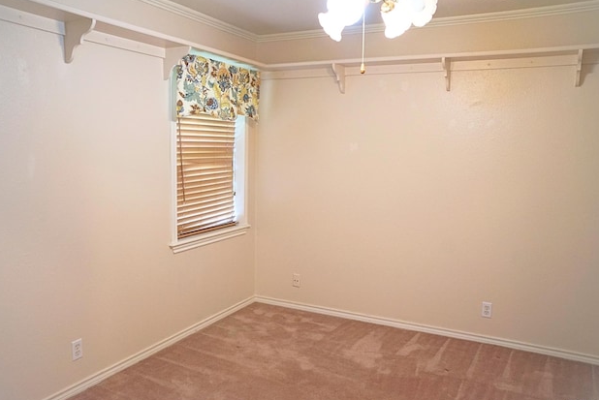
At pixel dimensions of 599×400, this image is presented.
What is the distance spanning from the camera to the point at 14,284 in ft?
7.95

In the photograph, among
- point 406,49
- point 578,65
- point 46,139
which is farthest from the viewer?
point 406,49

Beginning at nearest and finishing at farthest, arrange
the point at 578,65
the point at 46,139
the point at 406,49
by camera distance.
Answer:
the point at 46,139 → the point at 578,65 → the point at 406,49

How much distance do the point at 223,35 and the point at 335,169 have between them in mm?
1410

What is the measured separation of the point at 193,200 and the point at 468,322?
7.60 ft

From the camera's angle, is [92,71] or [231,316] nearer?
[92,71]

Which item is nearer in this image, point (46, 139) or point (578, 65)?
point (46, 139)

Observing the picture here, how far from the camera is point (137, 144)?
10.1 feet

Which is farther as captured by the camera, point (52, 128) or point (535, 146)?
point (535, 146)

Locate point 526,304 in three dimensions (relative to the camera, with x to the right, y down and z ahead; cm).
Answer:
(164, 76, 346)

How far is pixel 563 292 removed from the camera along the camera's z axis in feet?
11.0

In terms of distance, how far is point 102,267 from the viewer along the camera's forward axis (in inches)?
114

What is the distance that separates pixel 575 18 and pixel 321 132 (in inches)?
77.1

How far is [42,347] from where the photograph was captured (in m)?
2.58

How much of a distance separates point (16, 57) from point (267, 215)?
2431 mm

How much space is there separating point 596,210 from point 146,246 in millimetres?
3032

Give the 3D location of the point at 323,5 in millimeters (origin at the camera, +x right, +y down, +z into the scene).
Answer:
(159, -1304, 3207)

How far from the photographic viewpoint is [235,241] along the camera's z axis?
4142 mm

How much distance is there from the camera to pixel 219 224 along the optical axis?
13.4 feet

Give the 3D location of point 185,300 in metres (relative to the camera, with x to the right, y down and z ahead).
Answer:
(-0.86, 0.76, 3.60)

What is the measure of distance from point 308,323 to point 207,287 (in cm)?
88

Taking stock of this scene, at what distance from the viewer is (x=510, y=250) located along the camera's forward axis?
3.47m

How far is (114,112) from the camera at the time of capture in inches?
114
